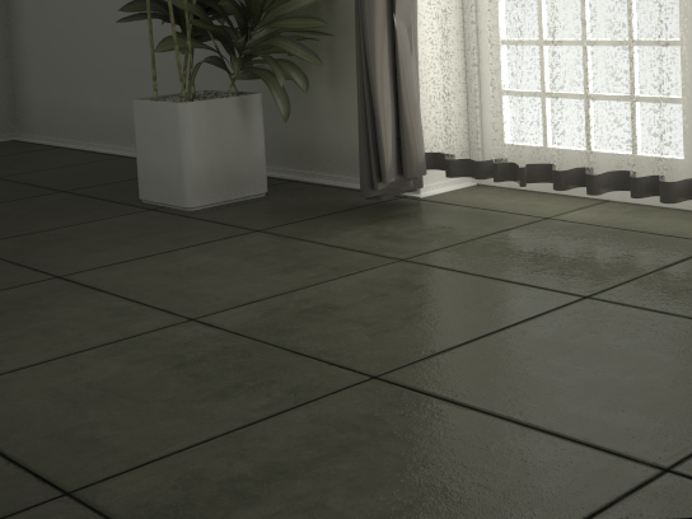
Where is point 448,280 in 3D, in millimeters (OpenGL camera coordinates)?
(240, -49, -2669)

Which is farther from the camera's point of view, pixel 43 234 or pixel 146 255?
pixel 43 234

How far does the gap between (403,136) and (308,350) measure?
1.24 m

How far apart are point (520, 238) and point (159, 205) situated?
1370 mm

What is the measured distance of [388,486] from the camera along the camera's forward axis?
164 cm

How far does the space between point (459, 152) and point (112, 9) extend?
2.24m

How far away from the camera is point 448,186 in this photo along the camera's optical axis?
3.79 m

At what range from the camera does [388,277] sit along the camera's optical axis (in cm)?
273

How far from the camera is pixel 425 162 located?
341cm

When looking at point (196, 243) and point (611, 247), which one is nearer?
point (611, 247)

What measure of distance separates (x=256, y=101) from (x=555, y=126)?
115cm

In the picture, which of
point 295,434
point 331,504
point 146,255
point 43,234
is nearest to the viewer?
point 331,504

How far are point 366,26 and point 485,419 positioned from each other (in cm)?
169

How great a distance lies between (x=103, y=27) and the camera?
5099 millimetres

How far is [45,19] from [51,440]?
4.02 m

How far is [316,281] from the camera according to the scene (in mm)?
2743

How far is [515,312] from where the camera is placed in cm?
238

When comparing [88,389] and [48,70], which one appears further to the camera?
[48,70]

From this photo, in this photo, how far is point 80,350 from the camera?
2356 millimetres

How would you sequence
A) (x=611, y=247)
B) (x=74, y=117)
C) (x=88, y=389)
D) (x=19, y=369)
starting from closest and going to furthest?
1. (x=88, y=389)
2. (x=19, y=369)
3. (x=611, y=247)
4. (x=74, y=117)

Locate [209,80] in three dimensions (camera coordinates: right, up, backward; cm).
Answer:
(-55, 72, -454)

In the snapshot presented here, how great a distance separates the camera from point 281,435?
1848 millimetres

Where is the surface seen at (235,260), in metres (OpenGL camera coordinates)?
(-0.29, 0.00, -3.01)
